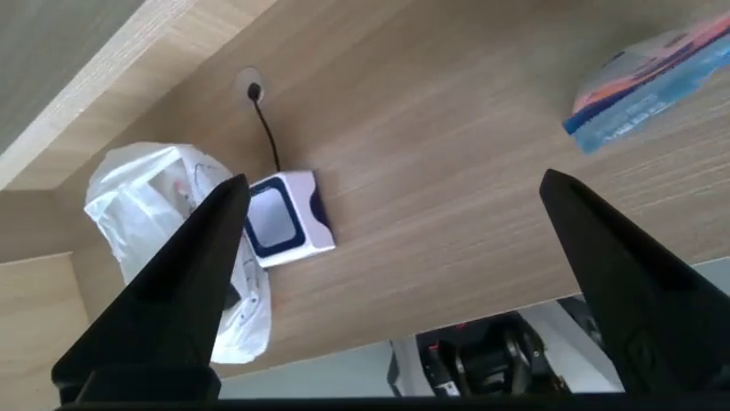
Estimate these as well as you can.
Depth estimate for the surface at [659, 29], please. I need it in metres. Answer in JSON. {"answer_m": 0.335}
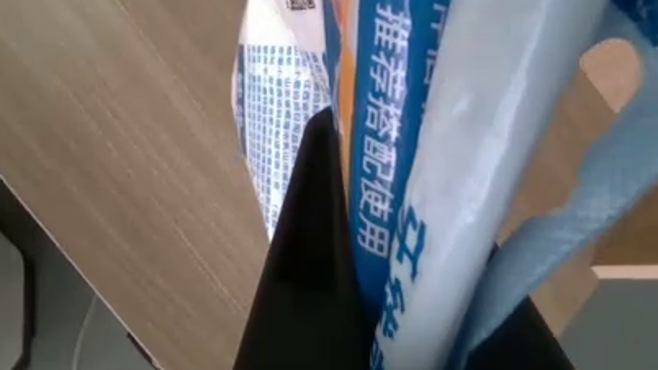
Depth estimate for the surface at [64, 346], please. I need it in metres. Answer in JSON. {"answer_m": 1.025}
